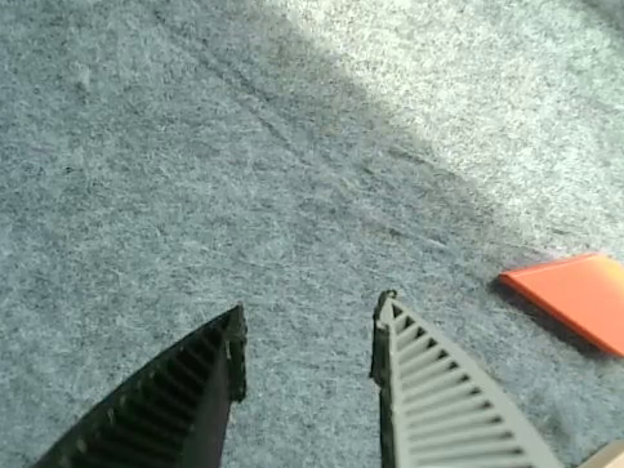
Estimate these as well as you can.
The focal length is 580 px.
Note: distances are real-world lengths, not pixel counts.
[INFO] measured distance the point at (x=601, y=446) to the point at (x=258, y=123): 6 in
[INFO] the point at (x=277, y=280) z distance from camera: 7 in
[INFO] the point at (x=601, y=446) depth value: 8 in
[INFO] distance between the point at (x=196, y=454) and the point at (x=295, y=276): 4 in
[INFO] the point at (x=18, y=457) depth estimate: 7 in
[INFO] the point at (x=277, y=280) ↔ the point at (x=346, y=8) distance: 4 in
